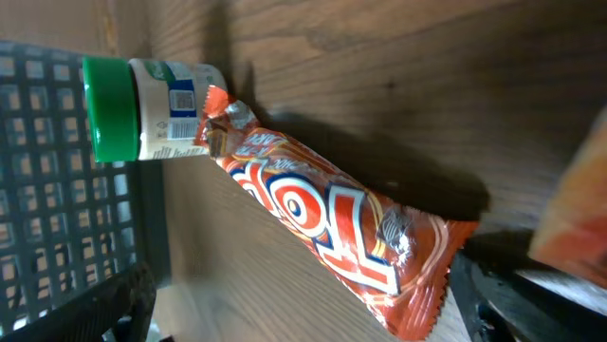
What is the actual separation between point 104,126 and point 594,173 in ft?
0.663

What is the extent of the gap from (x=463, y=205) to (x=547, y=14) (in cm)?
5.1

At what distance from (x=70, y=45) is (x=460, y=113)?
34.45 inches

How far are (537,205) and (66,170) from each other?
0.419 m

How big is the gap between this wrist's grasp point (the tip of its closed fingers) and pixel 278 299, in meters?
0.107

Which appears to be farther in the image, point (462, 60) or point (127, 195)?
point (127, 195)

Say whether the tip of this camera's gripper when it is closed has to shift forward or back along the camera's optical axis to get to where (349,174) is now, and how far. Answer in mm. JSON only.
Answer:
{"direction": "forward", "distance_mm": 31}

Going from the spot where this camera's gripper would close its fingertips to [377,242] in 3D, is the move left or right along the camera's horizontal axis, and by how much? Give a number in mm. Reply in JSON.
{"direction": "right", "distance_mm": 23}

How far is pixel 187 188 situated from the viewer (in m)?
0.318

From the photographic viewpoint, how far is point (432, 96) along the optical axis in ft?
0.306

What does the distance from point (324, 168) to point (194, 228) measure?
23.8 cm

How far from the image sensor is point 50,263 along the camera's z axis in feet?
1.145

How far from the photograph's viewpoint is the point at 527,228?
7.7 centimetres

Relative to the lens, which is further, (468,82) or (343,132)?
(343,132)

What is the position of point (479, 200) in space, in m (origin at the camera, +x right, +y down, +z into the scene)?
(0.050, 0.009, 0.086)

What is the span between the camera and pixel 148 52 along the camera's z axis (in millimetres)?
378

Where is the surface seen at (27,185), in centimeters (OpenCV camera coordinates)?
(-29.0, 1.7, 32.2)

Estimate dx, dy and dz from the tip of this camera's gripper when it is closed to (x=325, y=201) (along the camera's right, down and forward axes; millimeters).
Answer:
(9, -24, 10)

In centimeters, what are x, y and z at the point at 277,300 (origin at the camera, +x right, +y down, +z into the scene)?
(-1.5, 8.2, 19.2)

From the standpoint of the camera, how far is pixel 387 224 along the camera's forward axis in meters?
0.092

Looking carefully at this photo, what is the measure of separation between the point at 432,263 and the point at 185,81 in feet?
0.558

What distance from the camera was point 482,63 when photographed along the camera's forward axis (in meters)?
0.081

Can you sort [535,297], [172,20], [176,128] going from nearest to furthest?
[535,297] → [176,128] → [172,20]

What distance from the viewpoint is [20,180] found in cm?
31.8

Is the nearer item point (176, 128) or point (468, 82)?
point (468, 82)

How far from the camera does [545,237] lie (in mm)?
75

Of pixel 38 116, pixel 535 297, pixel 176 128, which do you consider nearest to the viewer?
pixel 535 297
